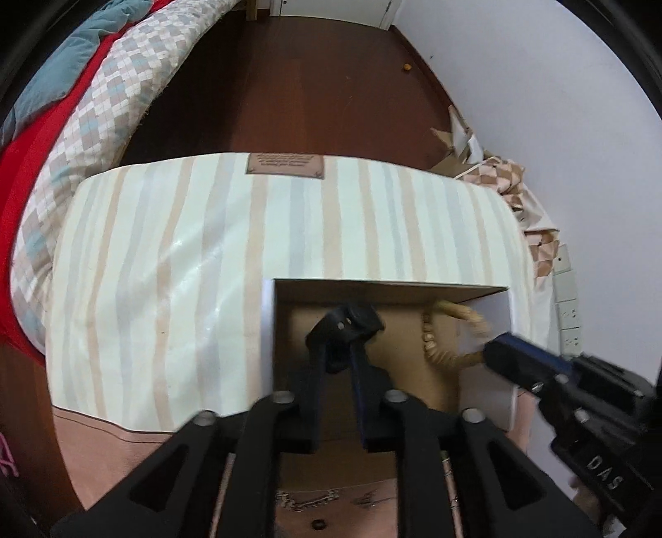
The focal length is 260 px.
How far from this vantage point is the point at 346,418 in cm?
18.1

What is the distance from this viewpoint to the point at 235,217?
19.7 centimetres

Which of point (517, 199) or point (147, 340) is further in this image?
point (517, 199)

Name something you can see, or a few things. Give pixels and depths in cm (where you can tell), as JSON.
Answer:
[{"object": "checked quilt", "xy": [124, 83]}, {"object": "open cardboard box", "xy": [269, 323], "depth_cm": 12.2}, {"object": "striped cloth", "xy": [166, 257], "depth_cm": 17.7}]

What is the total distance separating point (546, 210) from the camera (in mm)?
591

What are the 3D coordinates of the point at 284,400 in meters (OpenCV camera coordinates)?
(-0.017, 0.041, 0.079)

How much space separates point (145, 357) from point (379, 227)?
232mm

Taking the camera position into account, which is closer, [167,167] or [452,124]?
[167,167]

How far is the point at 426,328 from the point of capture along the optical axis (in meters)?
0.21

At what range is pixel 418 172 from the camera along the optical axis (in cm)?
25.2

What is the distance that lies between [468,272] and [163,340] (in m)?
0.29

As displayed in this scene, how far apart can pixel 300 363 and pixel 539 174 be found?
0.93 m

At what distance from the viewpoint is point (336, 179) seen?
0.23m

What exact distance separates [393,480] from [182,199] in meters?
0.32

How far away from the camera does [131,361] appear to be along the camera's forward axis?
5.94 inches

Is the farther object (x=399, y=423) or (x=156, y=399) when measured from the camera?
(x=156, y=399)

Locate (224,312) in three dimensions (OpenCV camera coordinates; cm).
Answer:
(-8.2, 2.3, 18.0)

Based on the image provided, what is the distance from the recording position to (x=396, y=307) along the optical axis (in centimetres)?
20.7
